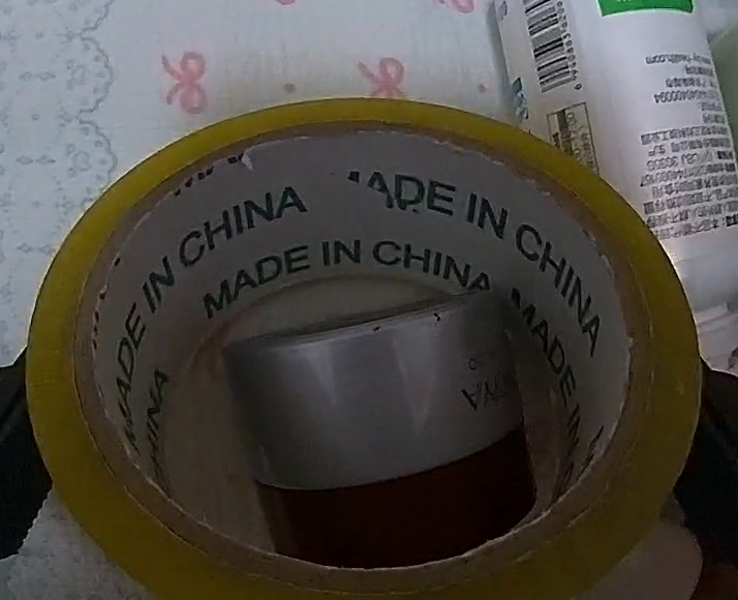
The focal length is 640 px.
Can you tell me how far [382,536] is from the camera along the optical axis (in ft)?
0.342

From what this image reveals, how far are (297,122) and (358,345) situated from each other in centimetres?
4.0

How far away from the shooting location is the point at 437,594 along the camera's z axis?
0.073 meters

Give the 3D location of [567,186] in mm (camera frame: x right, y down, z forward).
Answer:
(34, -19, 106)

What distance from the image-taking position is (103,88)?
134mm

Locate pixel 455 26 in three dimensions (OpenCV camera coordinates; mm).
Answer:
(22, -69, 151)

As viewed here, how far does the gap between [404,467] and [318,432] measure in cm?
1.5

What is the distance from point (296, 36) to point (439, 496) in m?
0.107

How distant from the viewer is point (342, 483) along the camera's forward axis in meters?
0.104

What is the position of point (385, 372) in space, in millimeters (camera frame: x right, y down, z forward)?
(3, 12, 103)

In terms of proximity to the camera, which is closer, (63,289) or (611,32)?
(63,289)

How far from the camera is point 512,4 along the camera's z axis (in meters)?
0.139

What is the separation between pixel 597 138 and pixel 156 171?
88 mm

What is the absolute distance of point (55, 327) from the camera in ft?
0.300

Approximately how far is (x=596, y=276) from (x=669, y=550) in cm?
10.0

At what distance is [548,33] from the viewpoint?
0.131 m

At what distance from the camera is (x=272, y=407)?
4.27 inches

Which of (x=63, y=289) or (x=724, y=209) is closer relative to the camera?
(x=63, y=289)

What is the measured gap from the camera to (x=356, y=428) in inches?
4.06

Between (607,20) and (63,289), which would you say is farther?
(607,20)

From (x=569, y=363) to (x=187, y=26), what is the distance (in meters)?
0.113
